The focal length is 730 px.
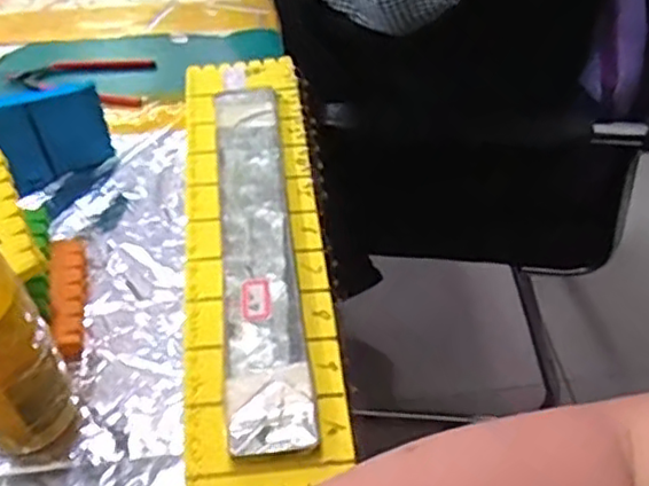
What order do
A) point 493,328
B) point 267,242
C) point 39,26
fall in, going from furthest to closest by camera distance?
point 493,328, point 39,26, point 267,242

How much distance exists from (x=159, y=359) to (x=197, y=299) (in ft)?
0.132

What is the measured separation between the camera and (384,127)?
2.761ft

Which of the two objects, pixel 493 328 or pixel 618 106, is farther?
pixel 493 328

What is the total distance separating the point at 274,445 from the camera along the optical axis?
0.340m

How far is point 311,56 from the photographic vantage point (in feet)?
2.717

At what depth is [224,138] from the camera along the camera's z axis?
49.4 centimetres

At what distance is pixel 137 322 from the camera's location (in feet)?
1.419

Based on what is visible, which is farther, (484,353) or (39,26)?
(484,353)

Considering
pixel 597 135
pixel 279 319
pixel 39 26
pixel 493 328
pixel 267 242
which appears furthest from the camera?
pixel 493 328

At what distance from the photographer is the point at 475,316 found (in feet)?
4.217

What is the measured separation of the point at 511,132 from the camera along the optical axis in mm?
761

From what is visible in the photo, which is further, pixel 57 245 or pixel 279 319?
pixel 57 245

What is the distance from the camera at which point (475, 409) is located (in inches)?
47.30

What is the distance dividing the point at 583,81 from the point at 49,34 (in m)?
0.504

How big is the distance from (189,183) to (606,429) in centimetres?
30.3

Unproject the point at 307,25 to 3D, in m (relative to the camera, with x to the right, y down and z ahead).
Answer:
(-0.018, -0.238, 0.803)

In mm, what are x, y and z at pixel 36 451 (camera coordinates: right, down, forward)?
(-148, 107, 377)

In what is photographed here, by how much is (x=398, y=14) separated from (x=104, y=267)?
31.2 cm

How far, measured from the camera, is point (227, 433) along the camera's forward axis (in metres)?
0.347

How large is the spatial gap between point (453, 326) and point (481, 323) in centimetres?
4.9

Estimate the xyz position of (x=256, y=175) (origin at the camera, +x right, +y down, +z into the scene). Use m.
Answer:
(-0.043, -0.043, 0.466)

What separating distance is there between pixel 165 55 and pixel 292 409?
386 millimetres
